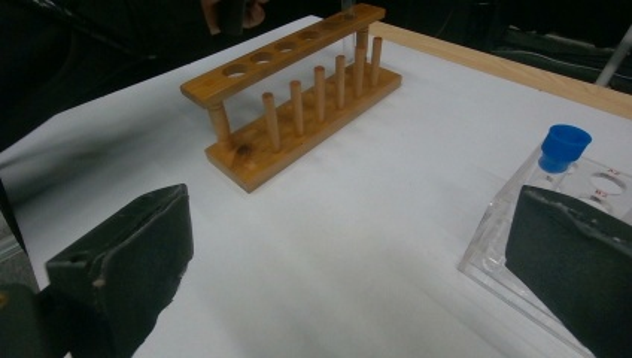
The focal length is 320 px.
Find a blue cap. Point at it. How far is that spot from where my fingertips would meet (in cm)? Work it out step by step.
Where the fingertips would meet: pixel (340, 203), depth ≈ 11.2 cm
Blue cap: pixel (567, 140), depth ≈ 14.3 cm
Forward = object depth − fingertip depth = 14.3 − 11.2 = 3.1 cm
Right of the fingertips ≈ 10.4 cm
Down from the fingertips ≈ -2.6 cm
Distance = √(forward² + right² + down²) = √(3.1² + 10.4² + (-2.6)²) = 11.2 cm
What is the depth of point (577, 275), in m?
0.068
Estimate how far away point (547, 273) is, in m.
0.075
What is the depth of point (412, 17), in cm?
143.7
